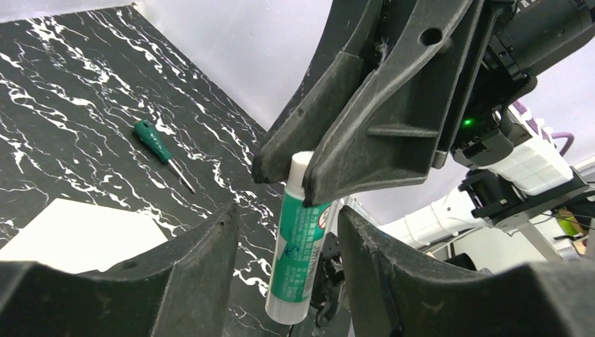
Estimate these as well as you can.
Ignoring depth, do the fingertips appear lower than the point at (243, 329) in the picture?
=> no
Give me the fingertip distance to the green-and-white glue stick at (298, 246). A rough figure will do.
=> approximately 3 centimetres
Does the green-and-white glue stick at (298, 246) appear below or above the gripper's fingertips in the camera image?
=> below
